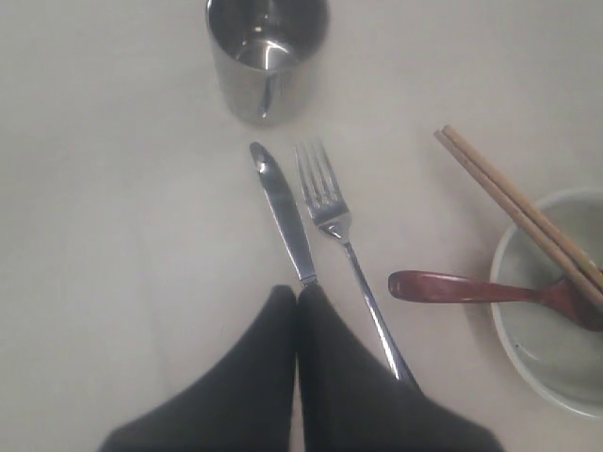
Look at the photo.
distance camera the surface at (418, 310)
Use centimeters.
30.7cm
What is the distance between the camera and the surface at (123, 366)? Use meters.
0.285m
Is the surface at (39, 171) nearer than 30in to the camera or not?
yes
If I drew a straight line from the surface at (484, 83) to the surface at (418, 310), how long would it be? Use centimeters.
18.2cm
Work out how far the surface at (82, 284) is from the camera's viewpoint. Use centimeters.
29.6cm
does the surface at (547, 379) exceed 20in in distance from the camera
no
